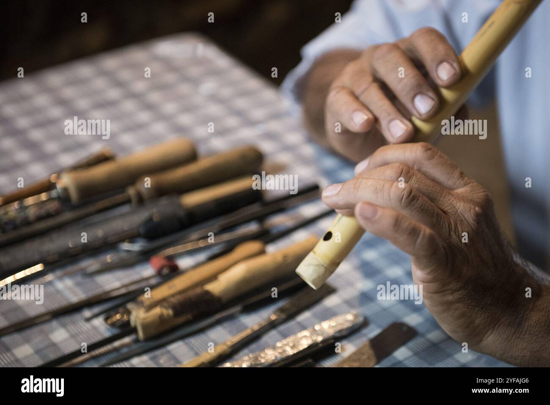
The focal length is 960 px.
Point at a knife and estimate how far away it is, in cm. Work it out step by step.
Position in the image: (261, 327)
Edges: (182, 366), (330, 286)
Span in pixels = √((330 − 182)² + (366 − 286)²) = 168 px
Real span ≈ 9.5 cm
Depth = focal length × real span / span in pixels = 960 × 9.5 / 168 = 54.3 cm
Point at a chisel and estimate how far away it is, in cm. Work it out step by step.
Position in the image: (212, 297)
Edges: (43, 365), (313, 242)
Span in pixels = √((313 − 43)² + (365 − 242)²) = 297 px
Real span ≈ 17.0 cm
Depth = focal length × real span / span in pixels = 960 × 17.0 / 297 = 54.9 cm
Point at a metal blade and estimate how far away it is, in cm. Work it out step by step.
Position in the image: (90, 348)
Edges: (38, 366), (133, 329)
Span in pixels = √((133 − 38)² + (366 − 329)²) = 102 px
Real span ≈ 5.6 cm
Depth = focal length × real span / span in pixels = 960 × 5.6 / 102 = 52.7 cm
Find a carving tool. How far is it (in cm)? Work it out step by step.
Position in the image: (165, 276)
Edges: (0, 333), (327, 210)
Span in pixels = √((327 − 0)² + (333 − 210)²) = 349 px
Real span ≈ 20.8 cm
Depth = focal length × real span / span in pixels = 960 × 20.8 / 349 = 57.2 cm
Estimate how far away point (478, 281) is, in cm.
49.1
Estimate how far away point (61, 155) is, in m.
0.693
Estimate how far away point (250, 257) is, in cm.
56.9
